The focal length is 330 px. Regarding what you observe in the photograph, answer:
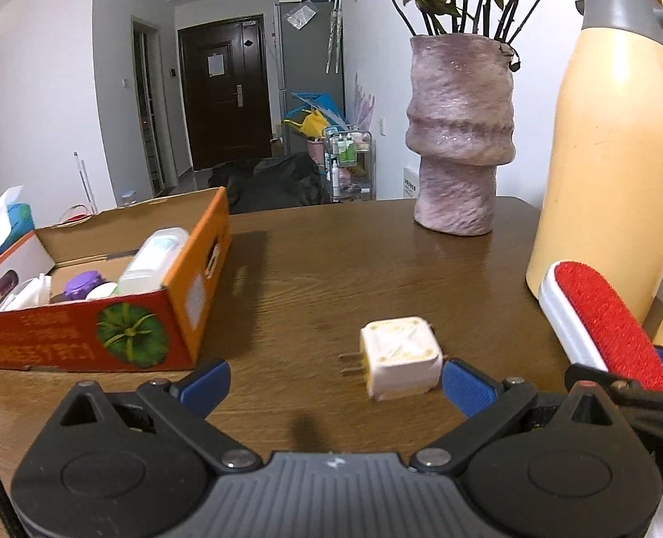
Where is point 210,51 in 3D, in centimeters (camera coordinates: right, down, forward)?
(-162.6, -292.8, 356.1)

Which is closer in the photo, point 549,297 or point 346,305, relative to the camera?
point 549,297

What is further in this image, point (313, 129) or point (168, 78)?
point (168, 78)

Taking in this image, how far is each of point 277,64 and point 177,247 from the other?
2.766 m

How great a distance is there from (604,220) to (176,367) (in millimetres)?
336

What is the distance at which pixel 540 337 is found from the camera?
228 mm

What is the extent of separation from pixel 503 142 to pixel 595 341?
27.0cm

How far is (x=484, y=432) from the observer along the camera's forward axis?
66mm

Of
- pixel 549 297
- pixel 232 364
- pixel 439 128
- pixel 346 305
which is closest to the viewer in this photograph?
pixel 549 297

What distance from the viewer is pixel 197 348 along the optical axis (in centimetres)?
23.3

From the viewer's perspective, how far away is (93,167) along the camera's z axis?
2124mm

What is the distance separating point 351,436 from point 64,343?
0.738 ft

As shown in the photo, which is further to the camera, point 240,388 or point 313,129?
point 313,129

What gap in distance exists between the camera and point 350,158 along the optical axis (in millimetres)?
1774

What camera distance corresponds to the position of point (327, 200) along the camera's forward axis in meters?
1.350

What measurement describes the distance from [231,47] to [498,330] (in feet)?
15.533

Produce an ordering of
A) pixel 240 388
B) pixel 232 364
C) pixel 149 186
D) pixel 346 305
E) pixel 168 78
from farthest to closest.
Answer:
pixel 168 78 → pixel 149 186 → pixel 346 305 → pixel 232 364 → pixel 240 388

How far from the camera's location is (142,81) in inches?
108.74

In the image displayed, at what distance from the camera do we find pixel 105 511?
0.113ft

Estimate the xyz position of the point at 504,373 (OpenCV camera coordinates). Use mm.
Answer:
(121, 72, 202)

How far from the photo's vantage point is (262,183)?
141.0cm

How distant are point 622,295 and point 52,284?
646 mm

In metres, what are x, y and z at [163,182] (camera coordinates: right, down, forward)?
(-1.927, -0.995, 3.394)
